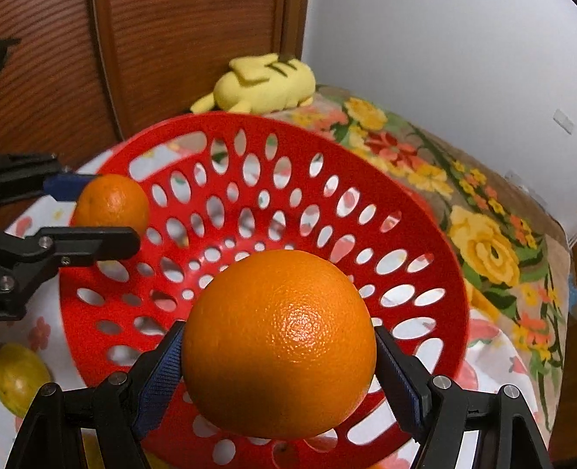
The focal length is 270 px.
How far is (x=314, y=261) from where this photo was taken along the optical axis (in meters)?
0.101

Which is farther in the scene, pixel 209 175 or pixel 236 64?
pixel 236 64

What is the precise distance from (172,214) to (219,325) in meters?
0.152

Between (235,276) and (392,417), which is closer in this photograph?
(235,276)

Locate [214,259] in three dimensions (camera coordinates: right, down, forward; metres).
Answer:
(-0.066, 0.022, 0.230)

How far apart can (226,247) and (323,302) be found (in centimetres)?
16.6

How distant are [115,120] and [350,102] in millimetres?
916

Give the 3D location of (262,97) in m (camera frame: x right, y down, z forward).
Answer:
(-0.081, -0.446, 0.785)

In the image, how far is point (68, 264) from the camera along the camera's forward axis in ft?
0.290

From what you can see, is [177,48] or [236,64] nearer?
[177,48]

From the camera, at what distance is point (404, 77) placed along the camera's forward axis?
1.469m

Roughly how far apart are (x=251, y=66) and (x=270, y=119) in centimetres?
72.1

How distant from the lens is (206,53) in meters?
0.706

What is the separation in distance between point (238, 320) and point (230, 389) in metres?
0.023

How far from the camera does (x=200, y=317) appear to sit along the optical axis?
8.6cm

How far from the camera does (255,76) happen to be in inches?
29.17

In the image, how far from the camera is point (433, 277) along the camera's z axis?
14.0cm

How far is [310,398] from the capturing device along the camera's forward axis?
72mm

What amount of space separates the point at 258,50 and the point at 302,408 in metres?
1.120

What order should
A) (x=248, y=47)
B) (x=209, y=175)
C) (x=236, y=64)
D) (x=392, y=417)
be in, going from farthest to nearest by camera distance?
(x=248, y=47), (x=236, y=64), (x=209, y=175), (x=392, y=417)

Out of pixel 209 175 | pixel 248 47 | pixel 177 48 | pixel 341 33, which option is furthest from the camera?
pixel 341 33

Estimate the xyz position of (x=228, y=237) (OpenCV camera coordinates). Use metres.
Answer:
(-0.055, 0.003, 0.239)

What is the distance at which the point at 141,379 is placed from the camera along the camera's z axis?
0.210 feet
